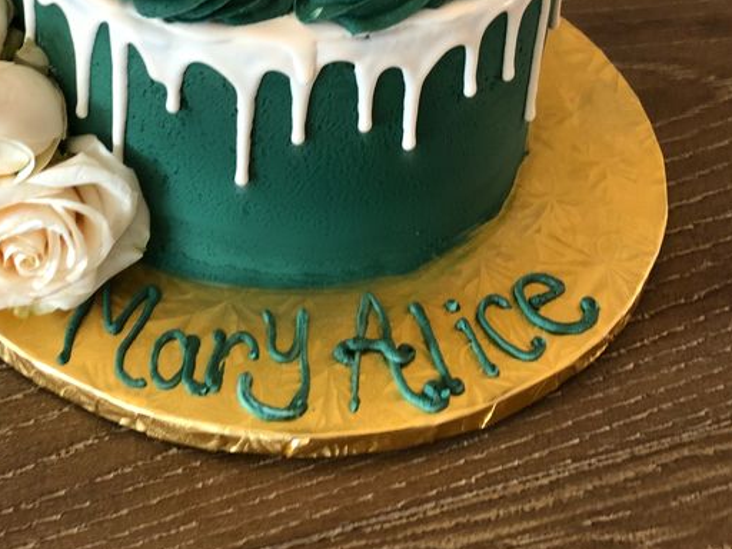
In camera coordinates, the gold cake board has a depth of sixty-seven centimetres.
